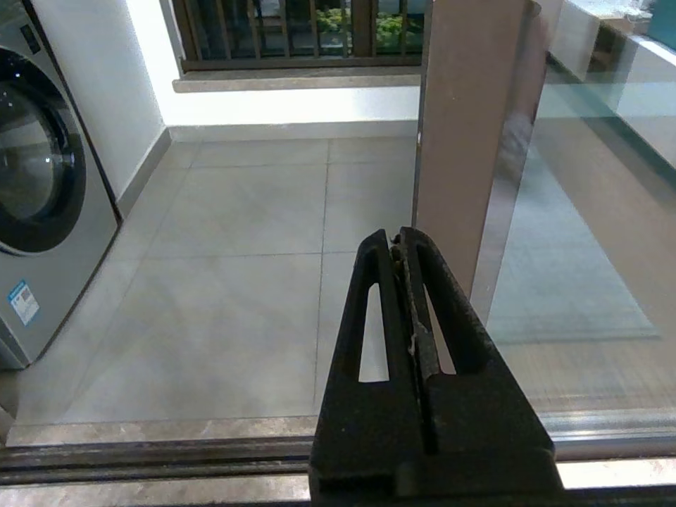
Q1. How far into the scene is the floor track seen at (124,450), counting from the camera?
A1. Estimated at 1.06 metres.

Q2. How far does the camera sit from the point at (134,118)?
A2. 1.84 metres.

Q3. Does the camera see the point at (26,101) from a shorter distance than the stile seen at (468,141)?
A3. No

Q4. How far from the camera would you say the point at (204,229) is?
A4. Close to 1.65 metres.

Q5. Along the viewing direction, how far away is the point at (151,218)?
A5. The camera is 1.71 metres from the point at (151,218).

